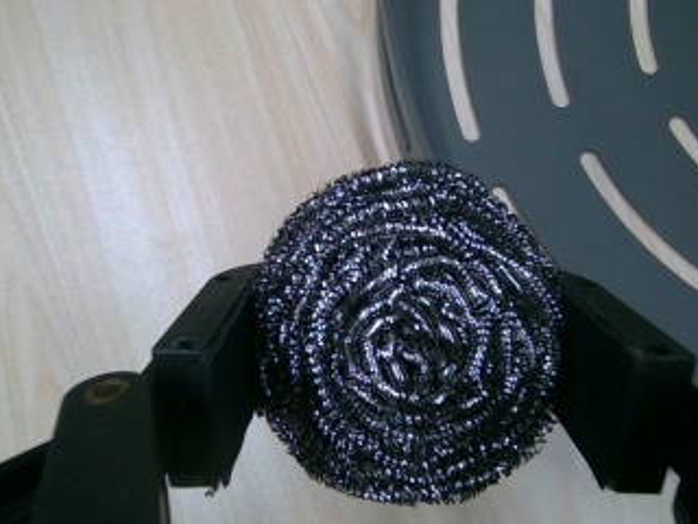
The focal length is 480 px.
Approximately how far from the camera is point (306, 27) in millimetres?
202

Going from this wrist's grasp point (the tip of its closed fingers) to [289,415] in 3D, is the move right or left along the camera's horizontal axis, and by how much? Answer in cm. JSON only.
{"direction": "left", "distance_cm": 1.8}

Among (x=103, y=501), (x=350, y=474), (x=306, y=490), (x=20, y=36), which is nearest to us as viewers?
(x=103, y=501)

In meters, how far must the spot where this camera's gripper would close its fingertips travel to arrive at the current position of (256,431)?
0.104

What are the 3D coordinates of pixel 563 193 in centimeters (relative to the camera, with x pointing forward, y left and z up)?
(19.2, -8.8, 2.8)

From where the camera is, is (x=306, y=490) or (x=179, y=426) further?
(x=306, y=490)

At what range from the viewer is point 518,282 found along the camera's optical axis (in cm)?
6.8

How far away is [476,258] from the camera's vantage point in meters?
0.068

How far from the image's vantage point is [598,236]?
0.624 feet

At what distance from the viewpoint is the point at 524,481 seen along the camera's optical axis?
0.180m

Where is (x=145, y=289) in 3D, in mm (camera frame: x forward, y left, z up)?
(191, 82, -11)

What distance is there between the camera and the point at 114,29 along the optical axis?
0.666ft

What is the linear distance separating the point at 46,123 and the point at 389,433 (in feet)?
0.672

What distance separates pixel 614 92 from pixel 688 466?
0.582 ft

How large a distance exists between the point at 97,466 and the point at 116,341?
152 millimetres

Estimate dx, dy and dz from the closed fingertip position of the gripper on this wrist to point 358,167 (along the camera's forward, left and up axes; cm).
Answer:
(8.2, 0.5, 4.5)

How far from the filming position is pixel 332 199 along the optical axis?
73 mm

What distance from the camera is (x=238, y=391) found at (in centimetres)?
7.6

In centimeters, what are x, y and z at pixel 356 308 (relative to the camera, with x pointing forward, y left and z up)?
(6.8, -0.1, -0.7)

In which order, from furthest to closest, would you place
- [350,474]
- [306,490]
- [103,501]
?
1. [306,490]
2. [350,474]
3. [103,501]

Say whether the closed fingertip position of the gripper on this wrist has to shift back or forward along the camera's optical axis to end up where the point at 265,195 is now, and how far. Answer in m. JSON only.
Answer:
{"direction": "forward", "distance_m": 0.082}

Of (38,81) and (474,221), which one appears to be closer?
(474,221)

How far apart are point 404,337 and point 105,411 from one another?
0.133ft

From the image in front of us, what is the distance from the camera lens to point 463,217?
0.070 metres

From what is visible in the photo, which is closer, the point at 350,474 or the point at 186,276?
the point at 350,474

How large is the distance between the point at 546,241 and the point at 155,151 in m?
0.164

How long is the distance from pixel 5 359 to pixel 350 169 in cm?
15.8
